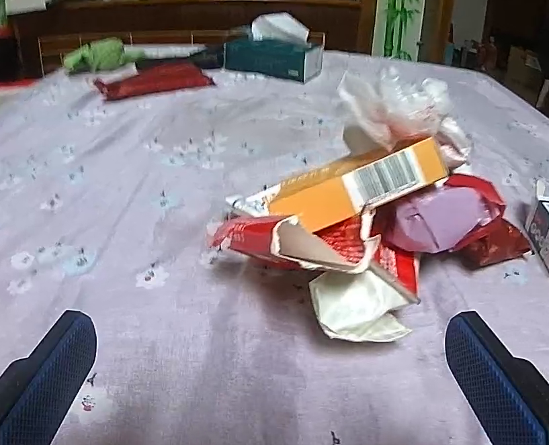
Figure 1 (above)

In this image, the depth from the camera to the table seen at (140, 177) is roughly 36 centimetres.
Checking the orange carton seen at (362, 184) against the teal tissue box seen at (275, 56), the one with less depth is the orange carton.
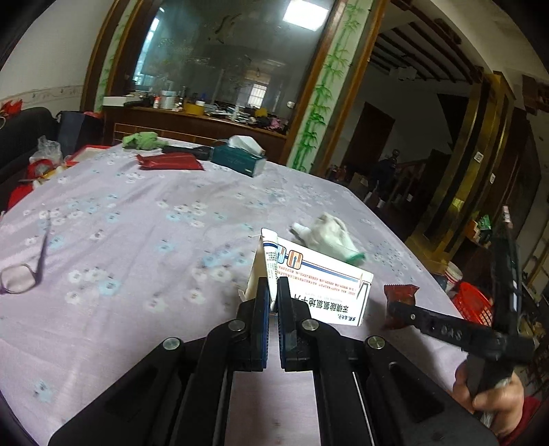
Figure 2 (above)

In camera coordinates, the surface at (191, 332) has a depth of 16 centimetres.
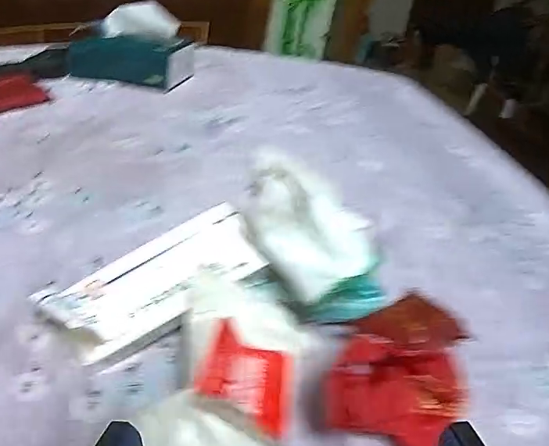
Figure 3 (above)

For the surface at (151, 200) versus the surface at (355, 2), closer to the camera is the surface at (151, 200).
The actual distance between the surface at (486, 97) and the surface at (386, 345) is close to 351 centimetres.
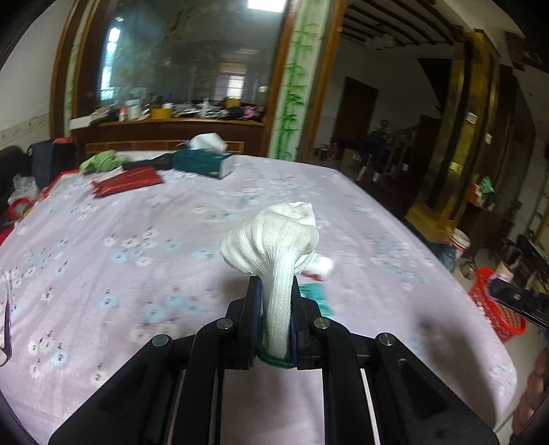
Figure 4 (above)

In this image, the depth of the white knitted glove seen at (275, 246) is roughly 11 centimetres.
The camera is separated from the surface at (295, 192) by 51 centimetres.
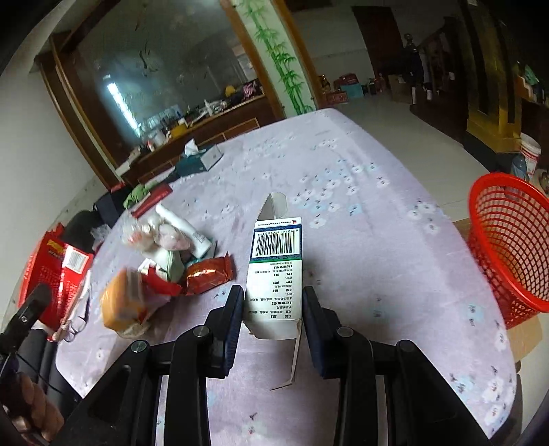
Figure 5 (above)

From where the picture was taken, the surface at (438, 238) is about 17 centimetres away.
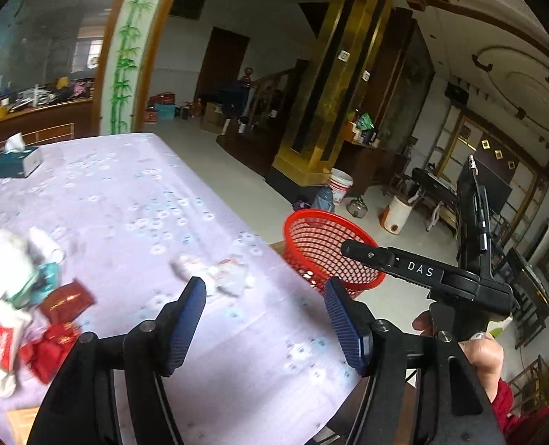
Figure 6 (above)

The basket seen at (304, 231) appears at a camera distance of 47 centimetres.
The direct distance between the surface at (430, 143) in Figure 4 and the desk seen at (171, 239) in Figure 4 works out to 366 centimetres.
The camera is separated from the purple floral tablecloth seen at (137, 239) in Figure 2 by 23 centimetres.
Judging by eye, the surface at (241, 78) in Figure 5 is 99 centimetres from the camera.
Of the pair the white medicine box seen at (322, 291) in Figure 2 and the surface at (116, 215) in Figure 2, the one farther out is the surface at (116, 215) in Figure 2.
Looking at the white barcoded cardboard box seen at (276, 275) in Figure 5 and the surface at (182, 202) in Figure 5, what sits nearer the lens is the white barcoded cardboard box seen at (276, 275) in Figure 5.
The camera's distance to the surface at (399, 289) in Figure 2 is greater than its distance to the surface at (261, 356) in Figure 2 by 16 centimetres.
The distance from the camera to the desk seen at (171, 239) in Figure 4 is 28 centimetres.
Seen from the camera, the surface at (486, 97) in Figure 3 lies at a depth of 322 centimetres.
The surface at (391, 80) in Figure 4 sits 359 centimetres from the camera.
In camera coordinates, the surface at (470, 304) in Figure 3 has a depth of 31 centimetres.
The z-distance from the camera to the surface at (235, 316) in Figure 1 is 24 centimetres.
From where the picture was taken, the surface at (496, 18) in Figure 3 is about 283 centimetres away.
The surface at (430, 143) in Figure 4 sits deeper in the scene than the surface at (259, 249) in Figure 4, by 234 centimetres.
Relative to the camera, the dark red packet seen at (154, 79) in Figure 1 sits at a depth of 57 centimetres.
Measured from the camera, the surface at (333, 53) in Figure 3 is 130 centimetres away.
